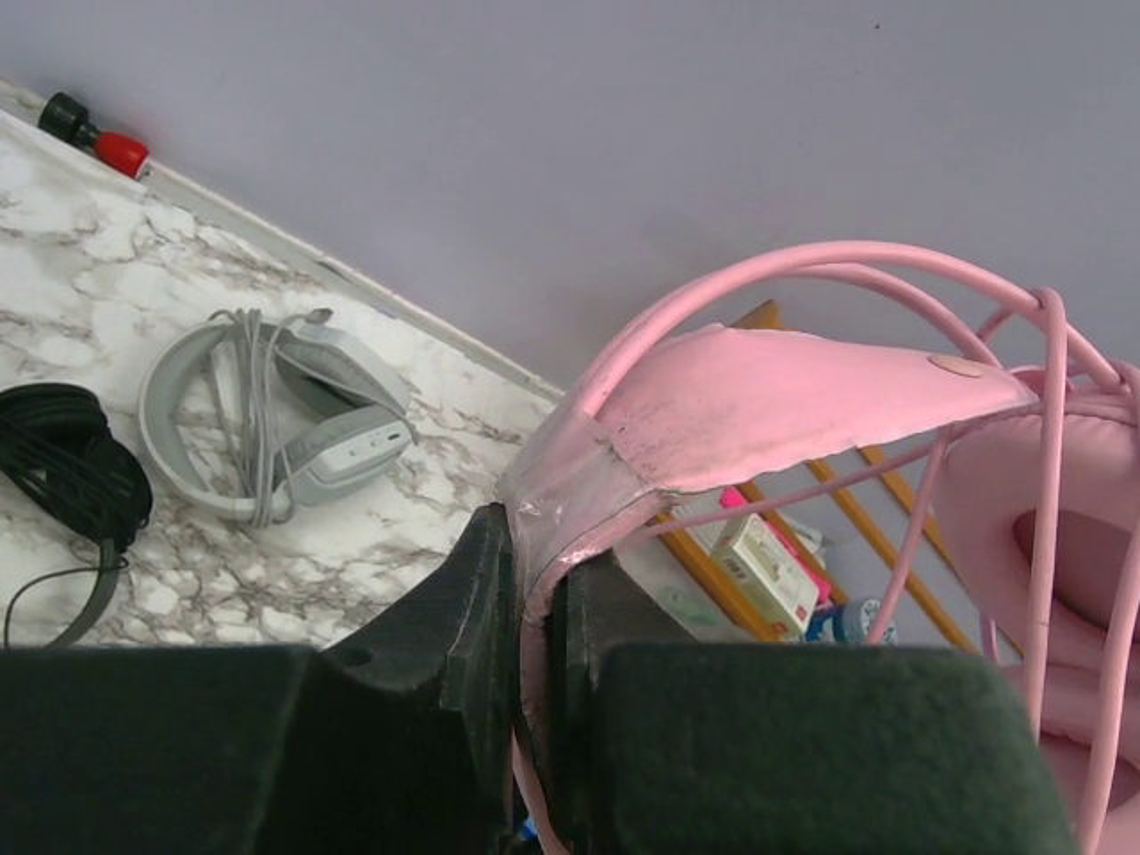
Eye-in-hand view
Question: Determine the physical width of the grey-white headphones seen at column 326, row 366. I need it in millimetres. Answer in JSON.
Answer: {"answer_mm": 183}

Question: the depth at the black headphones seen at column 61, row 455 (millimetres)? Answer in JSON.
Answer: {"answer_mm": 451}

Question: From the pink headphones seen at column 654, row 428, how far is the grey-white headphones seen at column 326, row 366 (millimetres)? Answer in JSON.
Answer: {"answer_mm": 508}

